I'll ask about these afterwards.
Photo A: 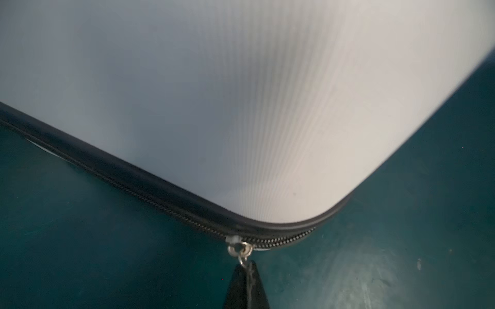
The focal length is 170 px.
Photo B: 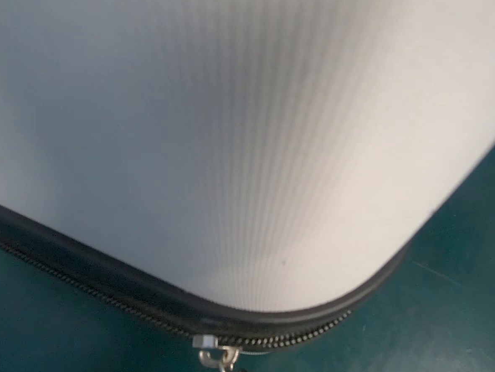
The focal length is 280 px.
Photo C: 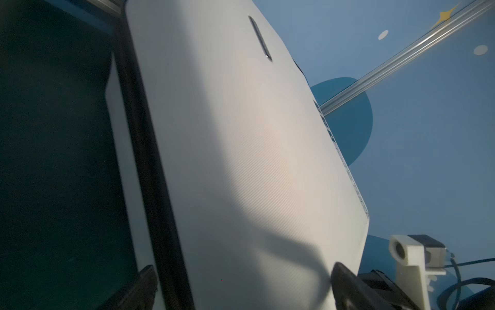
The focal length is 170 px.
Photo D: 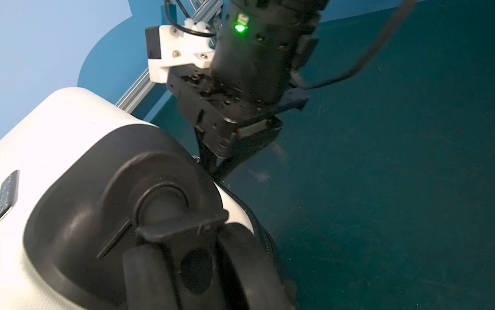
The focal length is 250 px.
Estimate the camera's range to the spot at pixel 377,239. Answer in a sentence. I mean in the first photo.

It's about 19.1 cm away.

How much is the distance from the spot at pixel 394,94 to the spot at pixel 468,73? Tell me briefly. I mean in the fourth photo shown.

Estimated: 6.4 cm.

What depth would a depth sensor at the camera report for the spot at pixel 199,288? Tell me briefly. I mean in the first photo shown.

16.6 cm or so.

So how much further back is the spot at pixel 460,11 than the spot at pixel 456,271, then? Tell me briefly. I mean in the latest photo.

Something like 14.9 cm.

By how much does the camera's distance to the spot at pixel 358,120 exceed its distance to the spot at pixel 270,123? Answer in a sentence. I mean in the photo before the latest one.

That's about 60.3 cm.

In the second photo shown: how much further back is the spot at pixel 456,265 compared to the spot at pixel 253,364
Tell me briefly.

4.2 cm.

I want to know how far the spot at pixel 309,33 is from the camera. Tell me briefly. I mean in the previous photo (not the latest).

Roughly 45.0 cm from the viewpoint.

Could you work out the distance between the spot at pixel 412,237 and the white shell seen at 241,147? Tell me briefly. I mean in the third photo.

About 29.7 cm.

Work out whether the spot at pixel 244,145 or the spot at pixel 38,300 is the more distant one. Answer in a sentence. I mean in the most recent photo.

It's the spot at pixel 244,145.

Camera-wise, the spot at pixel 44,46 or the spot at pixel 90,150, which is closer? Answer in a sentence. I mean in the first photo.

The closer one is the spot at pixel 44,46.

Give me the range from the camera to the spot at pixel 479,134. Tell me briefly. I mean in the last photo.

Roughly 26.9 cm from the viewpoint.

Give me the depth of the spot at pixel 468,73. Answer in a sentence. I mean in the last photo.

The camera is 30.9 cm from the spot at pixel 468,73.

